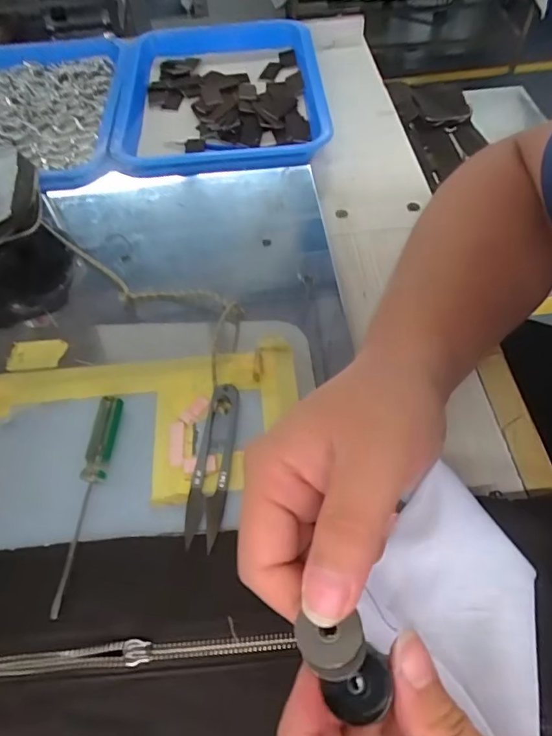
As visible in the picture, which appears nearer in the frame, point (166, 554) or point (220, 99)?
point (166, 554)

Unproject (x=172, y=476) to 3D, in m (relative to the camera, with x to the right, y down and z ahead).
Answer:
(-0.064, 0.067, 0.290)

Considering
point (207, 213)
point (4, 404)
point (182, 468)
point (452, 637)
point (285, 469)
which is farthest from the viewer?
point (207, 213)

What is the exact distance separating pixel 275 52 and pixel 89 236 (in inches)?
14.77

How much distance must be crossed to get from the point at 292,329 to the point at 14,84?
0.501 meters

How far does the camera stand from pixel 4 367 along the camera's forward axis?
1.111 feet

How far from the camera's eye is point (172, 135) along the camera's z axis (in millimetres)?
519

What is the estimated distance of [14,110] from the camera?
539mm

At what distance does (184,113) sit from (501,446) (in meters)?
0.484

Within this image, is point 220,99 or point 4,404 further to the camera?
point 220,99

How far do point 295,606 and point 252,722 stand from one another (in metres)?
0.091

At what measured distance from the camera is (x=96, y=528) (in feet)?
0.896

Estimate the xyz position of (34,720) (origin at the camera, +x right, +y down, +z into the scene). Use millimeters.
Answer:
(-114, 166, 222)

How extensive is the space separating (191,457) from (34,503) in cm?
9.7

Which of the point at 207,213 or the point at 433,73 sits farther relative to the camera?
the point at 433,73

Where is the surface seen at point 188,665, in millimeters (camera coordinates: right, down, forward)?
(-43, 148, 235)

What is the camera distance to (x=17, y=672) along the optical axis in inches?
9.19

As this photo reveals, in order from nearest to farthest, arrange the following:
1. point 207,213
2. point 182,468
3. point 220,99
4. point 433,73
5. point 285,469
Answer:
point 285,469 → point 182,468 → point 207,213 → point 220,99 → point 433,73

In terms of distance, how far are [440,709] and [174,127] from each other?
0.560 m

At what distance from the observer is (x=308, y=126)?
52.8cm

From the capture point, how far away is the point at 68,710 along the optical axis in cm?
22.3

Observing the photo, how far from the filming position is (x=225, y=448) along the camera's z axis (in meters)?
0.298

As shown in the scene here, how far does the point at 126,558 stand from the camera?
0.261 m
